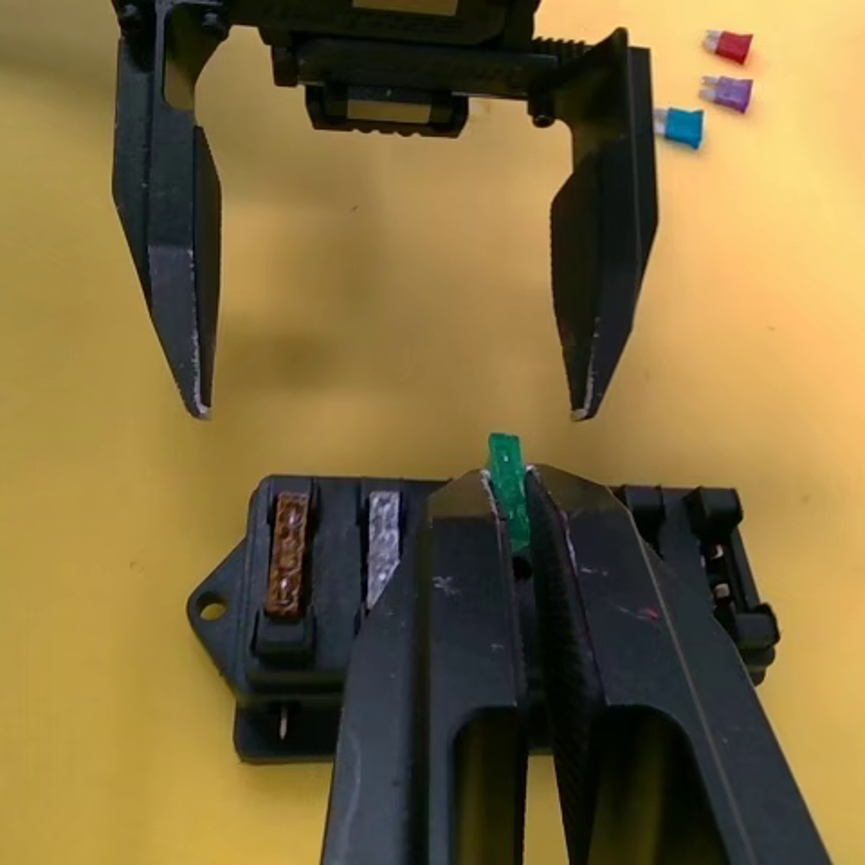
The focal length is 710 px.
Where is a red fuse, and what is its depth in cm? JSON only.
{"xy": [725, 44], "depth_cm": 29.5}
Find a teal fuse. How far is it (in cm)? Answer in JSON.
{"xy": [676, 125], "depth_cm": 25.6}
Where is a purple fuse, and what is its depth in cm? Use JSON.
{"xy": [725, 91], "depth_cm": 27.6}
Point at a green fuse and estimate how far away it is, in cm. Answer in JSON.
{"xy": [505, 458], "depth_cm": 11.3}
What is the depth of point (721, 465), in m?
0.174
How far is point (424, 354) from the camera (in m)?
0.178
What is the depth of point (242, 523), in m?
0.145
